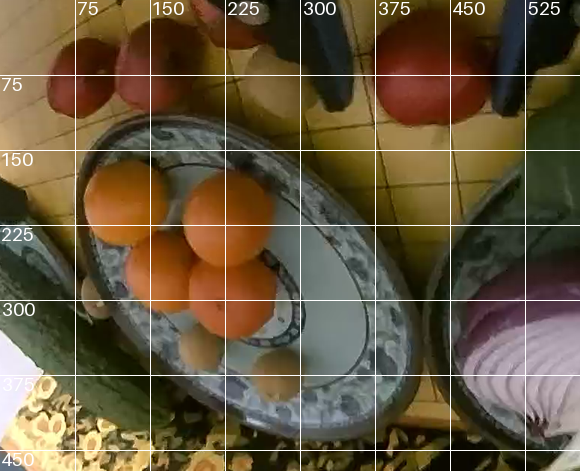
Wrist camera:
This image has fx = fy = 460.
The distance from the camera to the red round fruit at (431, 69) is 3.9 inches.
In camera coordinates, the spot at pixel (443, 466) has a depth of 7.8 inches.
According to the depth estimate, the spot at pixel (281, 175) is 5.9 inches from the camera.
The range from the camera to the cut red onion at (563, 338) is 3.5 inches.
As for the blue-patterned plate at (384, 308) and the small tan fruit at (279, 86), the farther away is the blue-patterned plate.
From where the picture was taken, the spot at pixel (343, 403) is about 8.2 inches away.
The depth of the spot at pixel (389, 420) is 7.3 inches.
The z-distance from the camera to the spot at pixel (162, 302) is 7.3 inches.
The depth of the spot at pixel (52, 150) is 9.0 inches.
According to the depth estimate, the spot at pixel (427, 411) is 8.0 inches from the camera.
